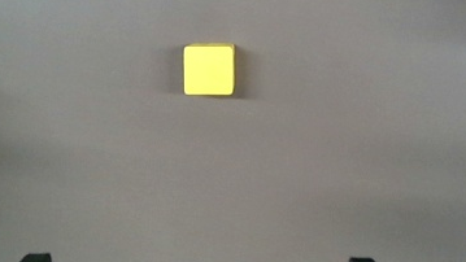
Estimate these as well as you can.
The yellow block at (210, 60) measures 50 mm across.
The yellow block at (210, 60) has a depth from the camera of 511 mm.
